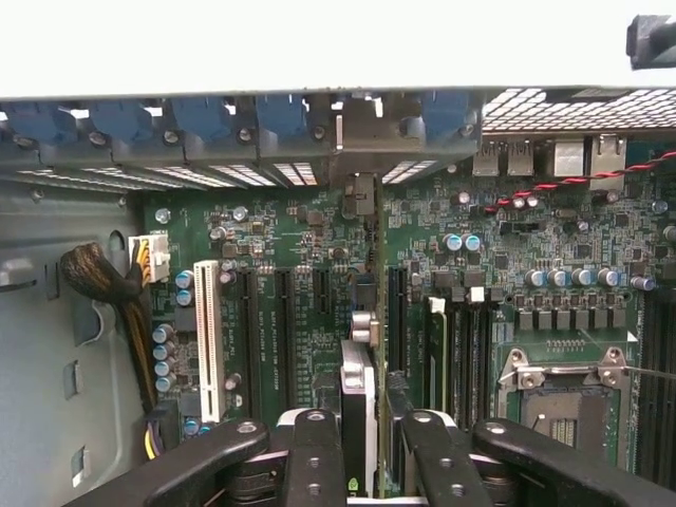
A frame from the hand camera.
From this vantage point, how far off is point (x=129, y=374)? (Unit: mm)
217 mm, roughly.

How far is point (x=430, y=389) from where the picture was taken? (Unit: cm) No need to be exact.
Its depth is about 23 cm.

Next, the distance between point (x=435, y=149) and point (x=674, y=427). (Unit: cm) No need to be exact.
Somewhere around 24 cm.

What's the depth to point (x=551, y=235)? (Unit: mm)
I'd say 226 mm.

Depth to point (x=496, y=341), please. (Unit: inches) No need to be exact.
9 in, roughly.

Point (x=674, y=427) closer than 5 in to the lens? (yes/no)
no

